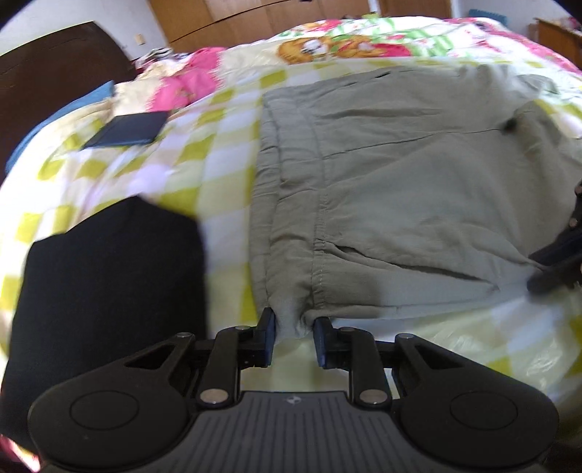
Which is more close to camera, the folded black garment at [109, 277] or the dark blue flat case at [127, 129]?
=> folded black garment
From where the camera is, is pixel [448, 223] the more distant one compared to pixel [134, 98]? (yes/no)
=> no
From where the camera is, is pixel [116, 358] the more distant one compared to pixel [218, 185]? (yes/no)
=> no
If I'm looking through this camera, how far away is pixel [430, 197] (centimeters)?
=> 17.3
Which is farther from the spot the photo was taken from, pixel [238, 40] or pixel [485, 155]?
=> pixel [238, 40]
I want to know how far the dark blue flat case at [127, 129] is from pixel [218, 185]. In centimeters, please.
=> 39.4
